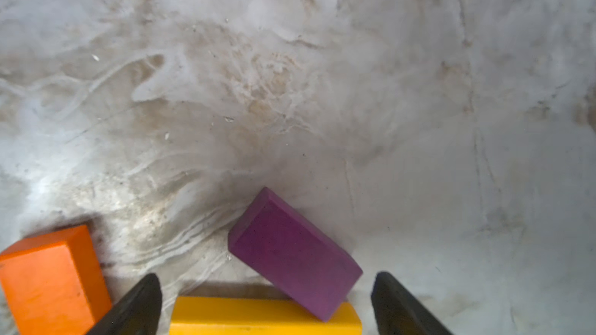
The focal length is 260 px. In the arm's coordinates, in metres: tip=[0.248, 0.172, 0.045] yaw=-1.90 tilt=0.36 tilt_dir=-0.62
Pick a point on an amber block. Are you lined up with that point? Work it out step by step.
Amber block: pixel (265, 333)
Where the gripper would land: (266, 261)
Error right in the image ~ 0.000 m
Error up in the image ~ -0.034 m
Image right, in the arm's axes = (cos(yaw), sin(yaw)) = (cos(-1.90), sin(-1.90)) = (-0.323, -0.946)
Image up, in the arm's axes = (-sin(yaw), cos(yaw)) = (0.946, -0.323)
Move = error right * image right + error up * image up = 0.000 * (-0.323, -0.946) + (-0.034) * (0.946, -0.323) = (-0.032, 0.011) m
New position = tip + move = (0.248, 0.172) + (-0.032, 0.011) = (0.216, 0.183) m
Distance to move = sqrt((-0.032)**2 + 0.011**2) = 0.034 m
Lined up (within 0.02 m)? 0.034 >= 0.02, so no
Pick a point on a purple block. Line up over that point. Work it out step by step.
Purple block: pixel (293, 253)
Where the gripper would land: (266, 261)
Error right in the image ~ 0.013 m
Error up in the image ~ 0.002 m
Image right, in the arm's axes = (cos(yaw), sin(yaw)) = (cos(-1.90), sin(-1.90)) = (-0.323, -0.946)
Image up, in the arm's axes = (-sin(yaw), cos(yaw)) = (0.946, -0.323)
Move = error right * image right + error up * image up = 0.013 * (-0.323, -0.946) + 0.002 * (0.946, -0.323) = (-0.002, -0.013) m
New position = tip + move = (0.248, 0.172) + (-0.002, -0.013) = (0.246, 0.159) m
Distance to move = sqrt((-0.002)**2 + (-0.013)**2) = 0.013 m
Lined up before moving (within 0.02 m)? 0.013 < 0.02, so yes
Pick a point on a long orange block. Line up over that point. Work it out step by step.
Long orange block: pixel (50, 289)
Where the gripper would land: (266, 261)
Error right in the image ~ -0.086 m
Error up in the image ~ -0.006 m
Image right, in the arm's axes = (cos(yaw), sin(yaw)) = (cos(-1.90), sin(-1.90)) = (-0.323, -0.946)
Image up, in the arm's axes = (-sin(yaw), cos(yaw)) = (0.946, -0.323)
Move = error right * image right + error up * image up = -0.086 * (-0.323, -0.946) + (-0.006) * (0.946, -0.323) = (0.022, 0.083) m
New position = tip + move = (0.248, 0.172) + (0.022, 0.083) = (0.270, 0.255) m
Distance to move = sqrt(0.022**2 + 0.083**2) = 0.086 m
Lined up before moving (within 0.02 m)? 0.086 >= 0.02, so no
